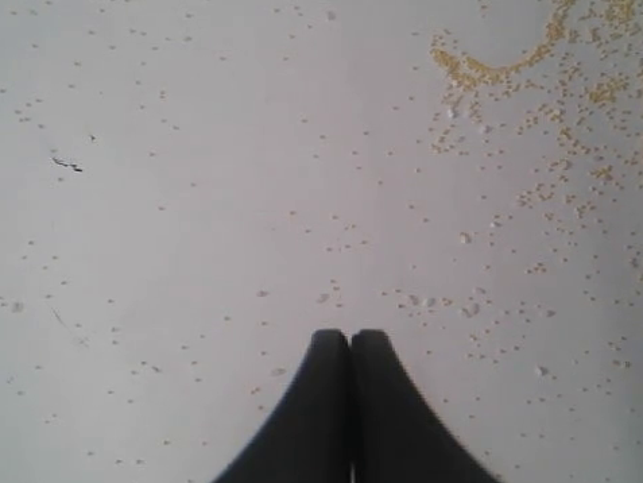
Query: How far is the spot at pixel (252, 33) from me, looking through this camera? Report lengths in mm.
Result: 309 millimeters
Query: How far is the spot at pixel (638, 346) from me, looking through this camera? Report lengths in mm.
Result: 324 millimeters
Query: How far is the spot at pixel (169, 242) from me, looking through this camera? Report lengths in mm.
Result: 313 millimeters
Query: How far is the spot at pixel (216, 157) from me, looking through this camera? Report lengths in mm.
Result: 311 millimeters
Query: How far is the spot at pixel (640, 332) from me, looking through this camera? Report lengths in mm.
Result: 323 millimeters
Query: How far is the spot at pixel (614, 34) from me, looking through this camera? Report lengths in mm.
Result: 314 millimeters
